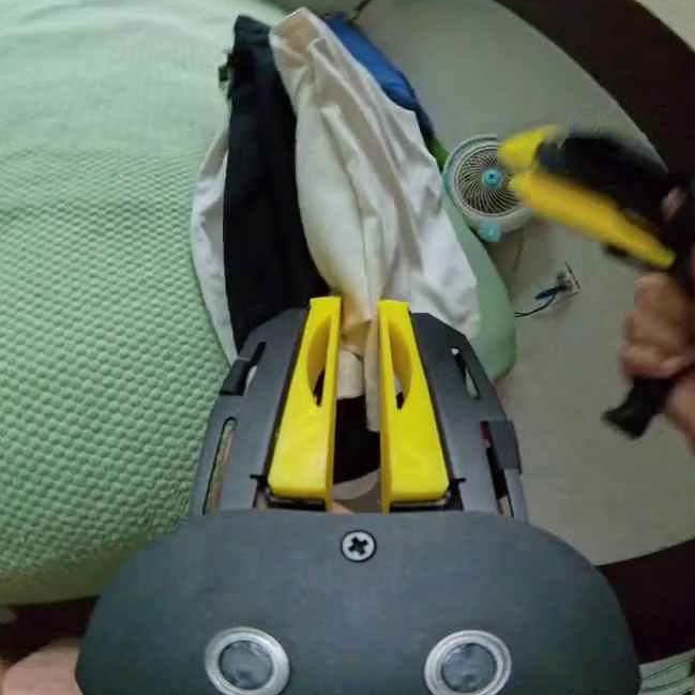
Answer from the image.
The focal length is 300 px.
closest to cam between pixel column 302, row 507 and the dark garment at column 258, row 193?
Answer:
pixel column 302, row 507
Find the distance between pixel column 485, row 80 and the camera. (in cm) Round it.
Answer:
66 cm
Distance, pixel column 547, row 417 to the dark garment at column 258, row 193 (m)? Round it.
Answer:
0.98 m
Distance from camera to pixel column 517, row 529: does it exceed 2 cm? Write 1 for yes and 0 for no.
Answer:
1
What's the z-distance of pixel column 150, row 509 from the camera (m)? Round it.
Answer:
0.13 m
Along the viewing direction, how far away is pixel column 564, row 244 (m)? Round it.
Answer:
0.66 m
